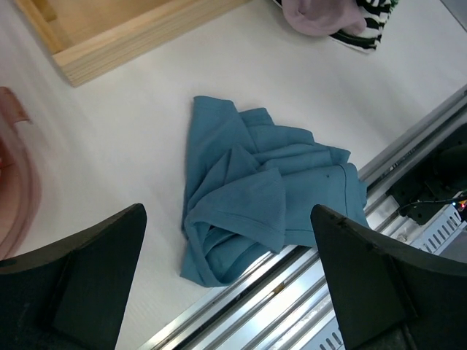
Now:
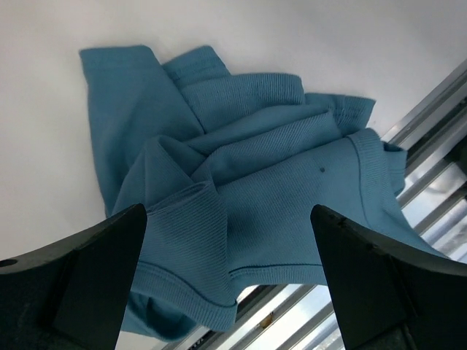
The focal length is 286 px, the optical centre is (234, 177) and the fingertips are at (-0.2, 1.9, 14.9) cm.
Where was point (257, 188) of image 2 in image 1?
[293, 181]
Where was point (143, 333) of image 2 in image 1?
[197, 281]
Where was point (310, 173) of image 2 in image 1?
[321, 177]
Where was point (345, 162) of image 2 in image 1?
[338, 175]
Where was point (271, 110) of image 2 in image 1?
[298, 145]
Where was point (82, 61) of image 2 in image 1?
[194, 103]
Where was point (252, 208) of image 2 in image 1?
[291, 190]
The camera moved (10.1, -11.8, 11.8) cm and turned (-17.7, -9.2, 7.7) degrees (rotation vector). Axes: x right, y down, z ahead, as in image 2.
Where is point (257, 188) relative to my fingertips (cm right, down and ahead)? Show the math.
In image 1: (293, 181)
Lens distortion: small
Corrected for the turn = (293, 181) rotated by (17.7, 9.2, -7.7) degrees = (341, 76)
Disparity in y = 76 − 188 = -112 px
Pixels from centre = 76 − 177 = -101 px
Depth = (focal length × move down − pixels from centre × move ahead) / disparity = (286 × (-11.8) − (-101) × 11.8) / (-112) = (-3374.8 − (-1191.8)) / (-112) = -2183 / (-112) = 19.5 cm
Right of the camera = (x − centre x) × depth / focal length = (257 − 234) × 19.5 / 286 = 1.6 cm
Down from the camera = (y − centre y) × depth / focal length = (188 − 177) × 19.5 / 286 = 0.8 cm
Offset = (right, down, depth) − fingertips = (1.6, 0.8, 19.5) − (-0.2, 1.9, 14.9) = (1.8, -1.1, 4.6) cm
Is that point where the fingertips would close? no
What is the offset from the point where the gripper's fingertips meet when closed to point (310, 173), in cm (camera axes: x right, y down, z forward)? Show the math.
In image 1: (321, 177)
Lens distortion: small
Corrected for the turn = (321, 177) rotated by (17.7, 9.2, -7.7) degrees = (374, 66)
Disparity in y = 66 − 173 = -107 px
Pixels from centre = 66 − 177 = -111 px
Depth = (focal length × move down − pixels from centre × move ahead) / disparity = (286 × (-11.8) − (-111) × 11.8) / (-107) = (-3374.8 − (-1309.8)) / (-107) = -2065 / (-107) = 19.3 cm
Right of the camera = (x − centre x) × depth / focal length = (310 − 234) × 19.3 / 286 = 5.1 cm
Down from the camera = (y − centre y) × depth / focal length = (173 − 177) × 19.3 / 286 = -0.3 cm
Offset = (right, down, depth) − fingertips = (5.1, -0.3, 19.3) − (-0.2, 1.9, 14.9) = (5.3, -2.2, 4.4) cm
Is that point where the fingertips would close? no
